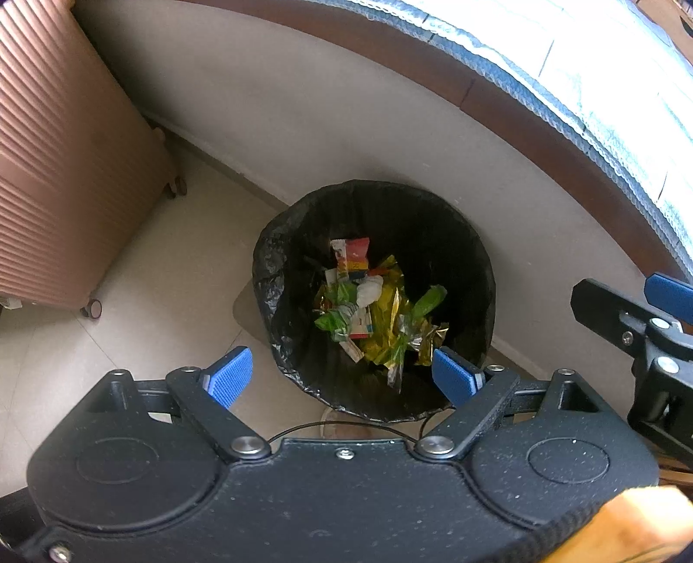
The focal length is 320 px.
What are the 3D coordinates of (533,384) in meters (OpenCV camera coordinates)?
(0.061, 0.036, 0.088)

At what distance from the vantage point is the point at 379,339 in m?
0.50

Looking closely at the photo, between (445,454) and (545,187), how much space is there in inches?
10.03

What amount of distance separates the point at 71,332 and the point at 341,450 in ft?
3.32

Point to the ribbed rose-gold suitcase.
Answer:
(65, 173)

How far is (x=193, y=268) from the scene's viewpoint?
744 millimetres

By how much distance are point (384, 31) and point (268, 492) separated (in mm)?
212

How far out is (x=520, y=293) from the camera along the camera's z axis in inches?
16.55

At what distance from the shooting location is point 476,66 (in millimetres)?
139

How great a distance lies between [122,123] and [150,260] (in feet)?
1.23

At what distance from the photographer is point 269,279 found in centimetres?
35.0

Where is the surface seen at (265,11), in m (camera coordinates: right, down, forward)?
(-0.059, -0.197, 0.179)

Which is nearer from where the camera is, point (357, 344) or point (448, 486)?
point (448, 486)

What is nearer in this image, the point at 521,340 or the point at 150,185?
the point at 521,340

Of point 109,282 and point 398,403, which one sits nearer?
point 398,403

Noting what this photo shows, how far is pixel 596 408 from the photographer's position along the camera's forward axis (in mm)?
68

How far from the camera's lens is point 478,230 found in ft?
1.23

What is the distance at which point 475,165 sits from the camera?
0.906 feet
